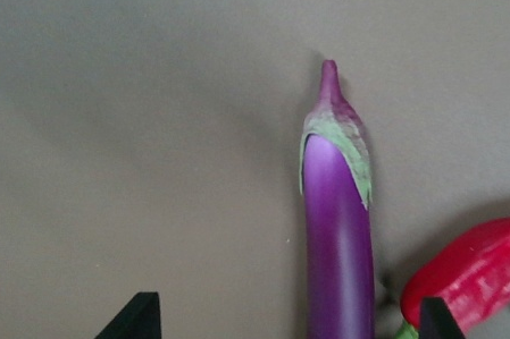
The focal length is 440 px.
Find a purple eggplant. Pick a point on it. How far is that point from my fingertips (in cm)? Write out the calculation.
Where the fingertips would meet: at (290, 321), depth ≈ 16.4 cm
Purple eggplant: at (335, 161), depth ≈ 22.4 cm
Ahead = object depth - fingertip depth = 22.4 - 16.4 = 6.0 cm
Right of the fingertips ≈ 1.9 cm
Down from the fingertips ≈ -5.9 cm
Total distance = sqrt(ahead^2 + right^2 + down^2) = sqrt(6.0^2 + 1.9^2 + (-5.9)^2) = 8.6 cm
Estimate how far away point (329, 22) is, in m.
0.247
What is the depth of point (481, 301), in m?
0.223
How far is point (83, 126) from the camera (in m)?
0.267
